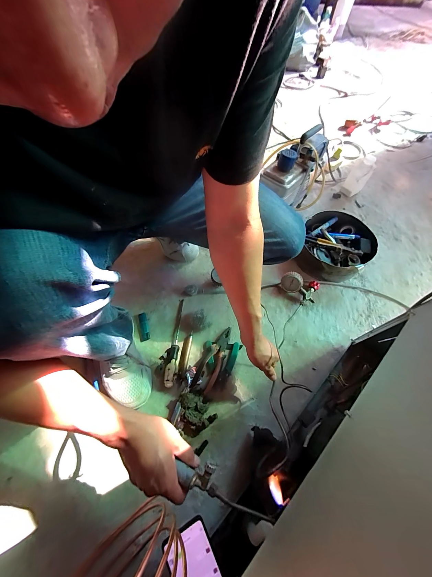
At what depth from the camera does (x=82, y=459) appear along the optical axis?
49.3 cm

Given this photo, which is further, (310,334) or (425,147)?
(425,147)

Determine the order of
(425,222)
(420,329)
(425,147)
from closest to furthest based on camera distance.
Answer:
(420,329) < (425,222) < (425,147)

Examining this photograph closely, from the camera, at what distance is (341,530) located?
57.1cm

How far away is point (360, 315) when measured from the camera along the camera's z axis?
68.0 centimetres

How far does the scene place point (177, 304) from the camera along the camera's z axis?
2.258 ft

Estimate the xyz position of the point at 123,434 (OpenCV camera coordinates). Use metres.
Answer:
(-0.129, 0.204, 0.300)

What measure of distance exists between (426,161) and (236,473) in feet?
5.587

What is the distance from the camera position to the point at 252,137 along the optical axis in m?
0.245

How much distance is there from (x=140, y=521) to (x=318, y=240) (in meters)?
0.871

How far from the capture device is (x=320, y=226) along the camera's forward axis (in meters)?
0.770

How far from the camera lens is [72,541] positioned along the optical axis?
420 mm

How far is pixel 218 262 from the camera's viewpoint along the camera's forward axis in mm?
402

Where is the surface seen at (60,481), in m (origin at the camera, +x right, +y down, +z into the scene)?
(-0.341, 0.423, 0.469)

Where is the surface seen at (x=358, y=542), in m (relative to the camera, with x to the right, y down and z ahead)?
(0.360, 0.642, 0.541)

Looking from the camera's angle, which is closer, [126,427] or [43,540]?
[126,427]

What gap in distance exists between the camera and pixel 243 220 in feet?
1.110

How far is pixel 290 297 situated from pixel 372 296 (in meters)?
0.283

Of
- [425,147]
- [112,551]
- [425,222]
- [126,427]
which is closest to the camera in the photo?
[126,427]

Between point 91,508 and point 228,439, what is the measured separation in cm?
31.5

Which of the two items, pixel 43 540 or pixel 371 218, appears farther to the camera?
pixel 371 218

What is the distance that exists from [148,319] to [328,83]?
80.68 inches

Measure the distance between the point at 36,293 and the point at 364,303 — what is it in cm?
82.9
